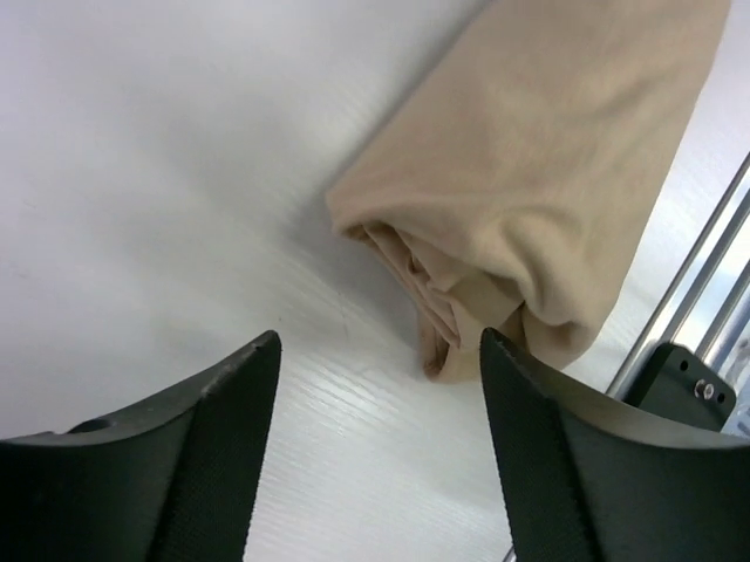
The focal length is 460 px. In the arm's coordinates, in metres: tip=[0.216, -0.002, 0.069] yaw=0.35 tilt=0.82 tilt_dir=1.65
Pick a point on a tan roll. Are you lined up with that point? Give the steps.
Tan roll: at (574, 176)
Where the gripper would land if lowered straight down: (340, 310)
Error right in the picture ≈ 0.073 m
Error up in the picture ≈ 0.054 m
Picture right, in the arm's axes = (cos(yaw), sin(yaw)) = (cos(0.35), sin(0.35)) = (0.939, 0.343)
Picture up, in the arm's axes = (-sin(yaw), cos(yaw)) = (-0.343, 0.939)
Move = error right × picture right + error up × picture up = 0.073 × (0.939, 0.343) + 0.054 × (-0.343, 0.939) = (0.050, 0.076) m
Target = tip + move = (0.216, -0.002) + (0.050, 0.076) = (0.266, 0.074) m
Distance to move = √(0.050² + 0.076²) = 0.091 m
Lined up (within 0.02 m)? 0.091 ≥ 0.02, so no
